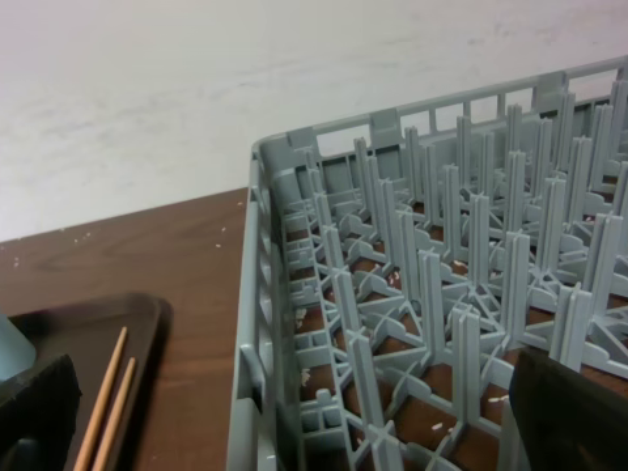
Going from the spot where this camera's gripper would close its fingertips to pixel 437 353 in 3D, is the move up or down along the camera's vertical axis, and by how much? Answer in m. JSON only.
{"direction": "down", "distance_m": 0.043}

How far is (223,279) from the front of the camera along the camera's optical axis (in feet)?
1.402

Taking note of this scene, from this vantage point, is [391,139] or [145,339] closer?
[145,339]

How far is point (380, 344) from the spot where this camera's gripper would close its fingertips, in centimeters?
21.7

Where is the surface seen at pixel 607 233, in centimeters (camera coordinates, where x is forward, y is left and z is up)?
(25.9, -17.5, 0.1)

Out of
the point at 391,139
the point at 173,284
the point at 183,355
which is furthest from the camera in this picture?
the point at 391,139

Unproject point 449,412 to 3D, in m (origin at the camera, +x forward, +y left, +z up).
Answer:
(0.251, -0.079, -0.104)

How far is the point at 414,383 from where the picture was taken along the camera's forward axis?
260mm

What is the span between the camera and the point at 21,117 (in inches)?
21.10

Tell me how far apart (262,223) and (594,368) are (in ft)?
0.779

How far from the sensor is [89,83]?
1.718ft

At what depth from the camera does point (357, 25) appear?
52.0 centimetres

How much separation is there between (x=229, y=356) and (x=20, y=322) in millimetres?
242

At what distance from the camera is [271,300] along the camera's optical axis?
0.268 m

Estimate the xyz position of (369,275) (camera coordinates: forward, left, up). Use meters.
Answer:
(0.349, -0.045, -0.033)

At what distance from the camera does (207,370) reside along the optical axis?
12.78 inches

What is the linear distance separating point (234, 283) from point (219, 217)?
0.153 metres

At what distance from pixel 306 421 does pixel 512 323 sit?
0.258 meters

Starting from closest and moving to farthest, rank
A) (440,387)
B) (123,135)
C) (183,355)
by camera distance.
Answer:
(440,387) → (183,355) → (123,135)

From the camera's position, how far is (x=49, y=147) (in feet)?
1.829

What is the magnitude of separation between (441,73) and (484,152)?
18.1 centimetres

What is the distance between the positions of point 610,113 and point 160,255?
50.0 cm

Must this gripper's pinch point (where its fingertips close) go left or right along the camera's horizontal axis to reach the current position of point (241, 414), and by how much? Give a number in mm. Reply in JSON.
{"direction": "left", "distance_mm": 23}

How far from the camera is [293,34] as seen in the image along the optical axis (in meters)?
0.518

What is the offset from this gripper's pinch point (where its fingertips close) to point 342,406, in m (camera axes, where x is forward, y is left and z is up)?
(0.149, -0.020, -0.063)

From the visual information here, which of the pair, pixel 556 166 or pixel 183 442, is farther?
pixel 556 166

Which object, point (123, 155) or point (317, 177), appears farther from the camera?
point (123, 155)
